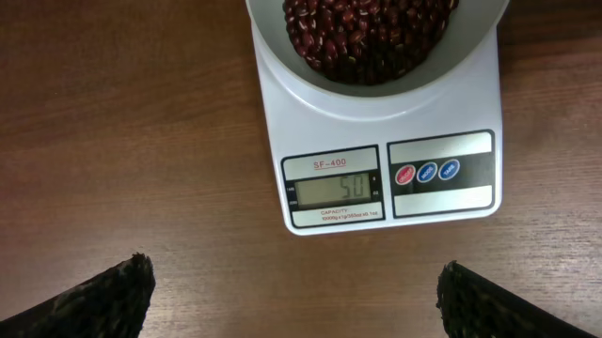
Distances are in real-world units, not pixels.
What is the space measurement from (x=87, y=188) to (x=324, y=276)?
0.22 m

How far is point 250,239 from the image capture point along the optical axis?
0.830 ft

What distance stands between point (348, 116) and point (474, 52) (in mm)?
78

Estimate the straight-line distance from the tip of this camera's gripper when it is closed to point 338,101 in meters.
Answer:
0.12

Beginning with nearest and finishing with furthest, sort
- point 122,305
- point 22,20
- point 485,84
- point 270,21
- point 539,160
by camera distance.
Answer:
point 122,305, point 270,21, point 485,84, point 539,160, point 22,20

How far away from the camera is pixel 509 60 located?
8.22 inches

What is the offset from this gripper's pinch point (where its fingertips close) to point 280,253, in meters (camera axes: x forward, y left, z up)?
(0.156, 0.016, -0.035)

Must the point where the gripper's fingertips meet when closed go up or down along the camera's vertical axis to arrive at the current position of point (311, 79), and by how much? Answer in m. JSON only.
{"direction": "up", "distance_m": 0.080}

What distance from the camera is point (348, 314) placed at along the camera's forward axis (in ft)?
0.82

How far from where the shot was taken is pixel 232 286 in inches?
10.29

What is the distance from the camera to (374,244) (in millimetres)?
240

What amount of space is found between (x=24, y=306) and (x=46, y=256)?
61mm

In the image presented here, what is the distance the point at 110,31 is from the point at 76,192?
14.2 centimetres

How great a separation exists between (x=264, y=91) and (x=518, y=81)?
0.18 metres

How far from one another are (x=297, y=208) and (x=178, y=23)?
0.17 meters

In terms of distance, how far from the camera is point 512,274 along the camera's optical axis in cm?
22.9

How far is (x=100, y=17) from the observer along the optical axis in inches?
9.61

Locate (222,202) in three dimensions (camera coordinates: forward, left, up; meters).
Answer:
(0.252, 0.065, -0.027)

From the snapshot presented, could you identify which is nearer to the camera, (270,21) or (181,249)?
(270,21)

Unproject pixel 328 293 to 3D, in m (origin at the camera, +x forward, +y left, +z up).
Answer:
(0.250, -0.023, -0.102)

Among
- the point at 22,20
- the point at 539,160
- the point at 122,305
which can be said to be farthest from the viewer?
the point at 22,20

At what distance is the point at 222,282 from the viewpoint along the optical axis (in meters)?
0.26

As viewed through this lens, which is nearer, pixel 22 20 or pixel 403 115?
pixel 403 115

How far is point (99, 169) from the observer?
0.861 feet

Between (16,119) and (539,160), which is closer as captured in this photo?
(539,160)

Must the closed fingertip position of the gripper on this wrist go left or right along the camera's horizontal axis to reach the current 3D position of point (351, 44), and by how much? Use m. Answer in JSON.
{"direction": "right", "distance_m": 0.030}

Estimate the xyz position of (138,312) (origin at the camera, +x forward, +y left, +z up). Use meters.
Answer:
(0.088, 0.047, -0.041)
